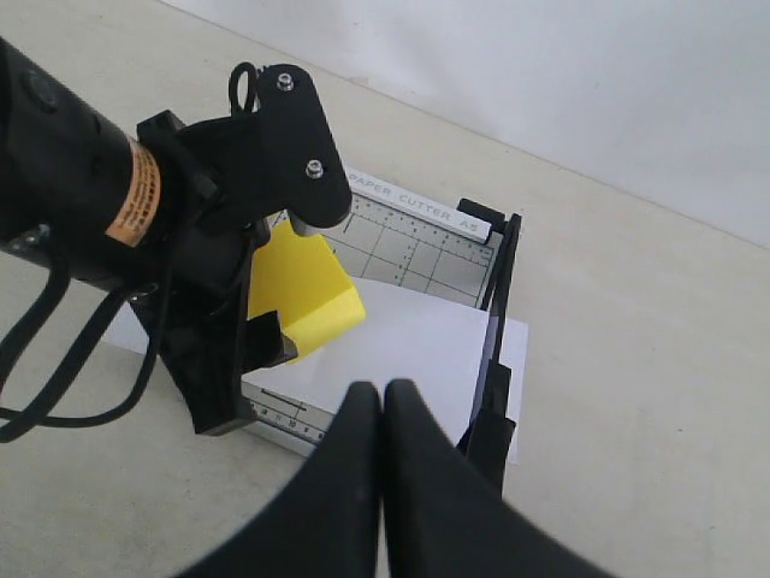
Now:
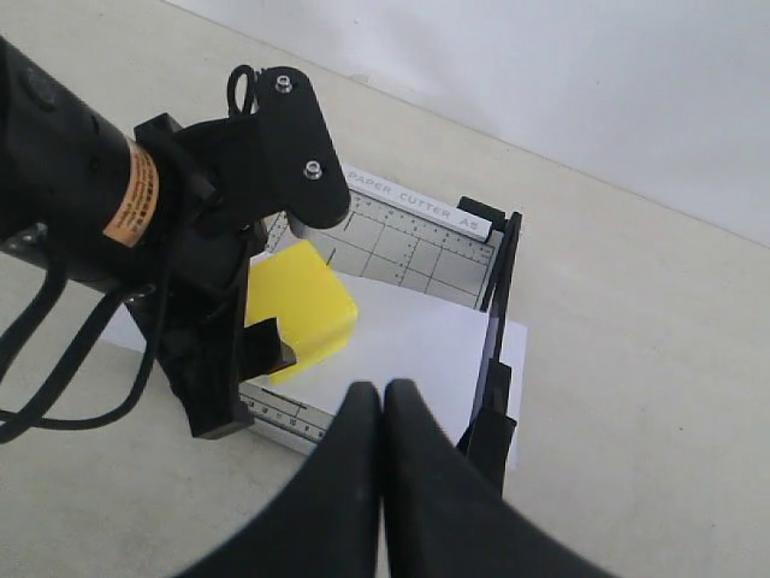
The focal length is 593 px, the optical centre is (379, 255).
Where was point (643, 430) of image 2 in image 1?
[642, 431]
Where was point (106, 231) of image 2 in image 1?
[108, 231]
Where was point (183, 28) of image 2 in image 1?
[183, 29]
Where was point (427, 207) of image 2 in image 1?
[427, 209]
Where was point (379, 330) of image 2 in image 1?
[379, 331]
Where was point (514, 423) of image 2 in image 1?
[513, 424]
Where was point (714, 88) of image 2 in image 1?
[712, 90]
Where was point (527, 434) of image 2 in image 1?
[527, 434]
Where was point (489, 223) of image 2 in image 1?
[488, 225]
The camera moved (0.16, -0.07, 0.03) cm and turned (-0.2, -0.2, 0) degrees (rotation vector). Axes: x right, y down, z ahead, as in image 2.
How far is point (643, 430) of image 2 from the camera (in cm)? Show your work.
Same point in image 1: (642, 431)
Lens distortion: small
With the camera's turn undone = (642, 431) rotated by (0.2, 0.2, 0) degrees = (644, 429)
Disparity in x = 644 - 643 = 1 px, too small to triangulate
Depth by eye ≈ 47.0 cm
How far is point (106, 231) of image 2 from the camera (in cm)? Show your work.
Same point in image 1: (108, 231)
Lens distortion: small
With the camera's turn undone = (108, 231) rotated by (0.2, 0.2, 0) degrees = (110, 229)
Disparity in x = 110 - 106 = 4 px, too small to triangulate
Depth by eye ≈ 21.4 cm
